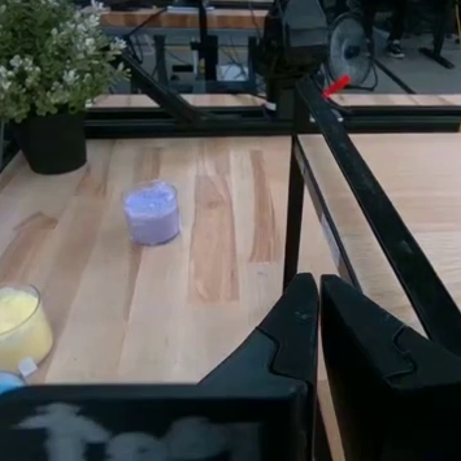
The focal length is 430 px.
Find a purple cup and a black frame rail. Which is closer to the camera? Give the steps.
Purple cup: pixel (151, 200), depth ≈ 39.7 cm
Black frame rail: pixel (442, 320), depth ≈ 10.0 cm
Compare the depths: 10.0 < 39.7
Closer to the camera: black frame rail
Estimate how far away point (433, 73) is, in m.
3.698
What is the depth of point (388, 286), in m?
0.156
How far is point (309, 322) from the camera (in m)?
0.078
